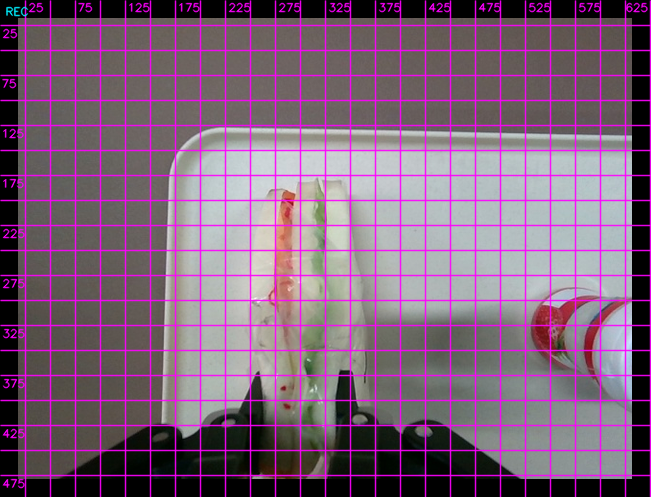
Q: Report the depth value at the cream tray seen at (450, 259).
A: 235 mm
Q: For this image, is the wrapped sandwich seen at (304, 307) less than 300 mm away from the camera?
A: yep
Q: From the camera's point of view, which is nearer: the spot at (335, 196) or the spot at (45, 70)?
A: the spot at (335, 196)
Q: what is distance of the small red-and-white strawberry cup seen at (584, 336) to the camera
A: 180 mm
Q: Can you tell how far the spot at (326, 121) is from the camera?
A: 243 mm
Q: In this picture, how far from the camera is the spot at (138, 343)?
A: 252 mm
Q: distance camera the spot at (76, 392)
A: 254 mm
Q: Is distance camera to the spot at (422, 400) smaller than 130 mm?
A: nope
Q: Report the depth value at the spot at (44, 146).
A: 254 mm
